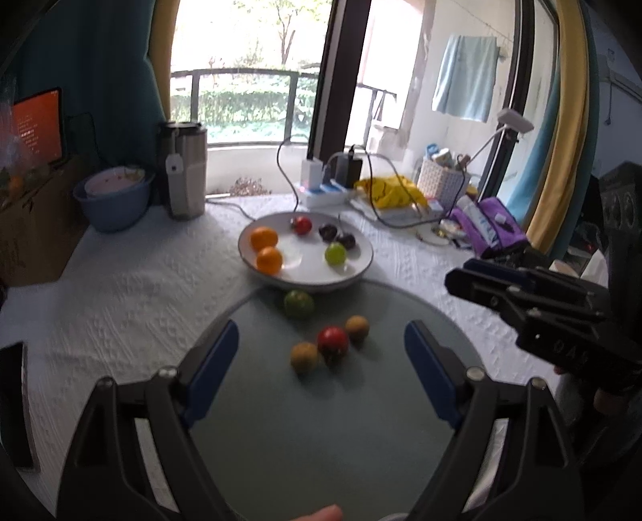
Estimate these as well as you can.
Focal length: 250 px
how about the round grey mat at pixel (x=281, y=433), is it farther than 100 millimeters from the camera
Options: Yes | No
Yes
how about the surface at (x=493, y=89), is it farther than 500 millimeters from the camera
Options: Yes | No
Yes
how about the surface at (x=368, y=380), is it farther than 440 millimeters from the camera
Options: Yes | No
No
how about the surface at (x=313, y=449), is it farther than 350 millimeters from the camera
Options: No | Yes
No
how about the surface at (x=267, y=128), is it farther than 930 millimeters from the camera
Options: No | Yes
Yes
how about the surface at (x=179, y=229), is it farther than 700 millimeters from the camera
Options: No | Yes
No
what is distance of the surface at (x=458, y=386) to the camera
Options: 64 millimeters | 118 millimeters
64 millimeters
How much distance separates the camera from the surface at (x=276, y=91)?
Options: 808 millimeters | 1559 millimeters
1559 millimeters
